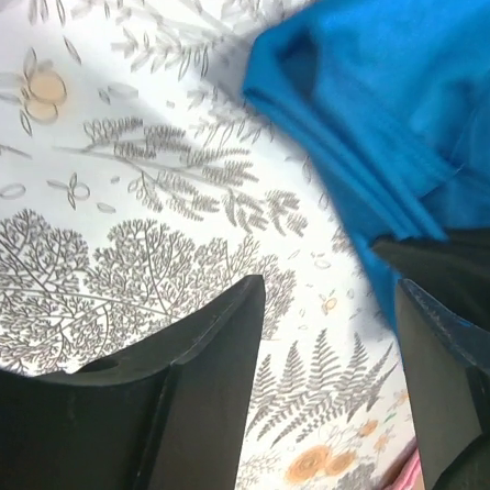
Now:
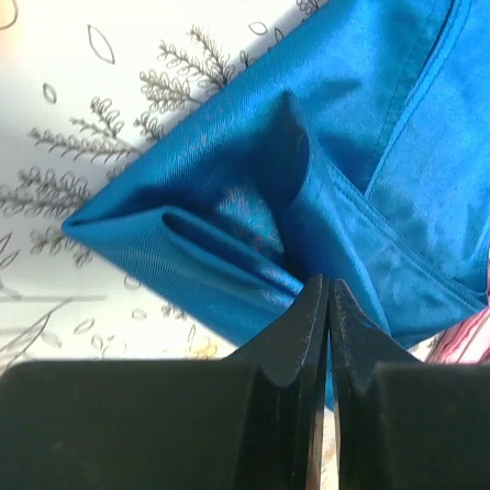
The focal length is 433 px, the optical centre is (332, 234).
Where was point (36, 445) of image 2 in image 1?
on the gripper
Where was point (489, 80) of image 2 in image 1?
out of view
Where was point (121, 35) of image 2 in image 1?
out of view
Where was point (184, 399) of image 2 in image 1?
on the gripper
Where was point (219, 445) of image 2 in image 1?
on the gripper
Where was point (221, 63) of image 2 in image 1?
out of view
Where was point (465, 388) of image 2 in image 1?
on the gripper
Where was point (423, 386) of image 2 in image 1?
on the gripper
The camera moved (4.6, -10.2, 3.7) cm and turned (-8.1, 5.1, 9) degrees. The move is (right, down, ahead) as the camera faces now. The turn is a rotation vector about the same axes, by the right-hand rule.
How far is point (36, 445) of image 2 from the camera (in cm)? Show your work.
Match in image 1: it moves with the camera, so can't triangulate
Estimated depth ≈ 2.9 cm
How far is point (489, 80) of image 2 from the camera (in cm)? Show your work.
Match in image 1: out of view, so can't triangulate
Estimated depth ≈ 23.3 cm
